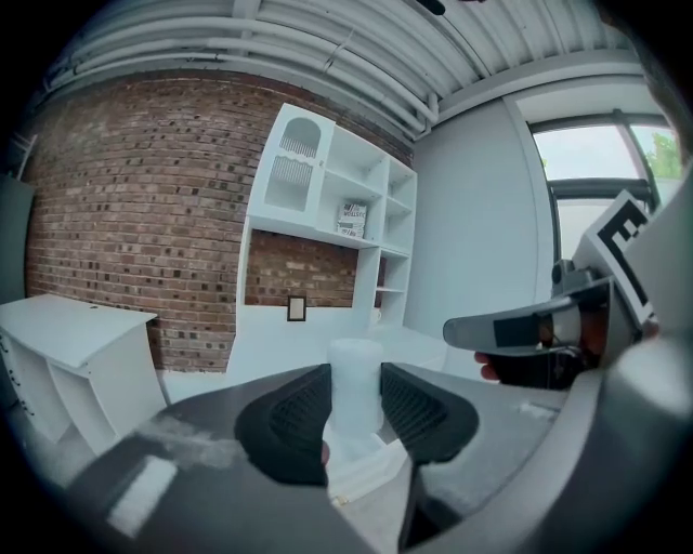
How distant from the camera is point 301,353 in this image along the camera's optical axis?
1.826 feet

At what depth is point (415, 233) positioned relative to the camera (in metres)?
1.427

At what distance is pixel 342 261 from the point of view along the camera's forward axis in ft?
3.788

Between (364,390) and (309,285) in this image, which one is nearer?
(364,390)

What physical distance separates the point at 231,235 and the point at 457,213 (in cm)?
156.8

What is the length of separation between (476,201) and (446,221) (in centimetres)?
28.2

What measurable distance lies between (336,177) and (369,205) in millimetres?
314

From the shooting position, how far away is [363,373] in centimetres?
10.4

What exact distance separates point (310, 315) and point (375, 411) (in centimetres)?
92.0

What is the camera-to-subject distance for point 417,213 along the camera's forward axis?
141.9 cm

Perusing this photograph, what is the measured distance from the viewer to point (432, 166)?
127.3 cm

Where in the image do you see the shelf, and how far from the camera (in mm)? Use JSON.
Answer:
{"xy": [324, 234], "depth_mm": 808}

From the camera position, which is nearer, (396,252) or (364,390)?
(364,390)

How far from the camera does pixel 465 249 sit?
104.8 cm

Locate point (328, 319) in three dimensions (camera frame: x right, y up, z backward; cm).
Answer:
(-13.1, -27.2, -103.0)

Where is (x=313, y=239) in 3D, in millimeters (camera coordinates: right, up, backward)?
(-220, 236, -986)

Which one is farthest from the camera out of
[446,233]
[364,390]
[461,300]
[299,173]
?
[446,233]

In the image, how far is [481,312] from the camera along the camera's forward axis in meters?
0.919
